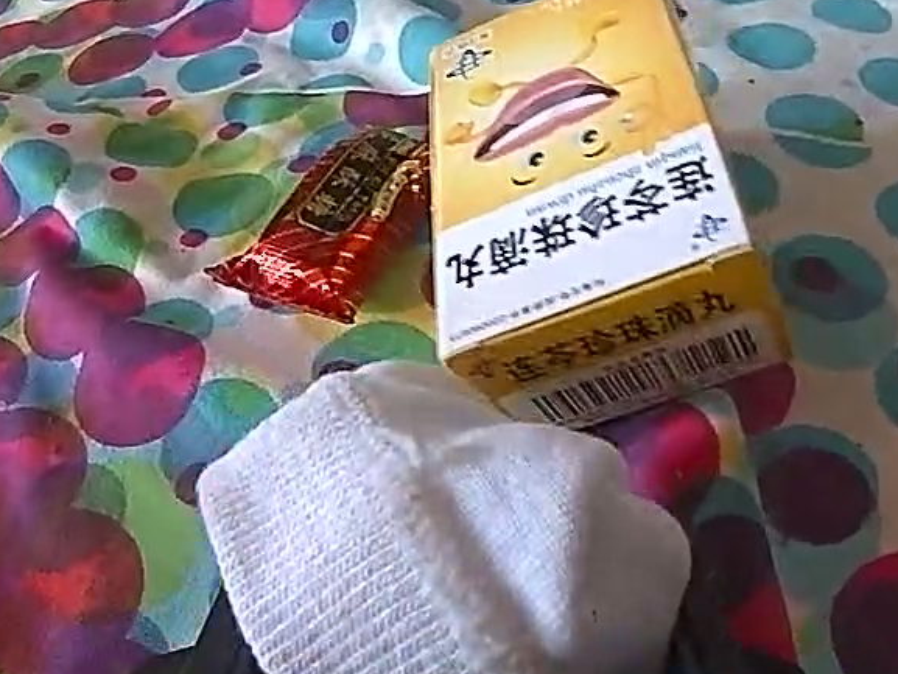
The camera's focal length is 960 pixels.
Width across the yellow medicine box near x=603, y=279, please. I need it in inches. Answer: 1.9 inches
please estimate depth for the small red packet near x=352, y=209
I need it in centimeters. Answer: 18.6 centimeters
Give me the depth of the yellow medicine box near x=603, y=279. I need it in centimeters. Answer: 13.8 centimeters
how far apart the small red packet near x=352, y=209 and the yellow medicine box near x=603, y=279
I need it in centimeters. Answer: 6.6 centimeters
